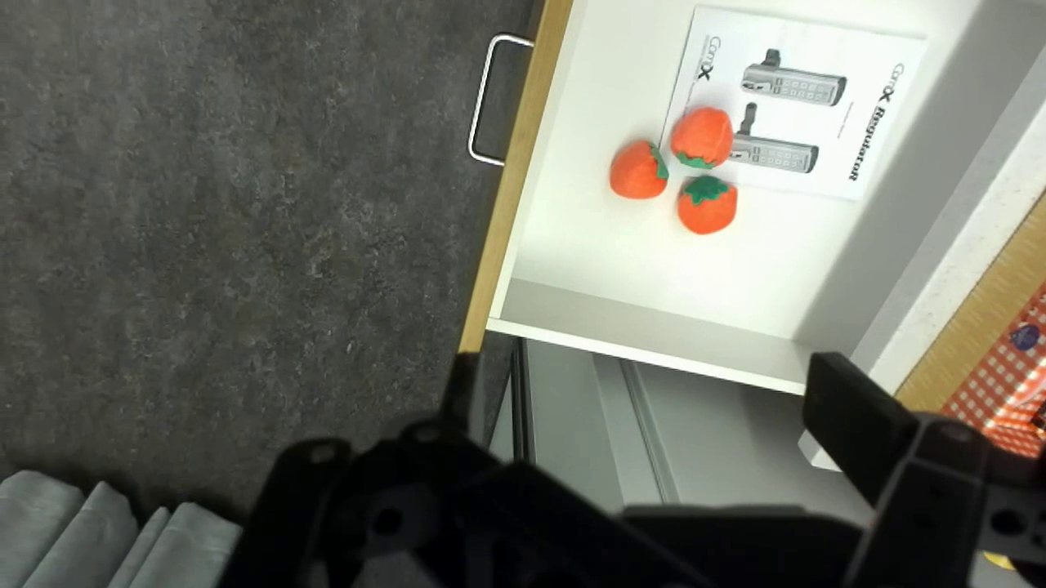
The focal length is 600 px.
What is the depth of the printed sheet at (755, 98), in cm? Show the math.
Real span ≈ 21.0 cm
Endpoints: (674, 86), (892, 119)
Span in the image = √((892 − 674)² + (119 − 86)²) = 220 px
Depth = focal length × real span ÷ span in the image = 600 × 21.0 ÷ 220 = 57.3 cm
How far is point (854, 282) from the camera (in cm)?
64.3
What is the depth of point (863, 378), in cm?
13.8
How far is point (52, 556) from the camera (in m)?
1.58
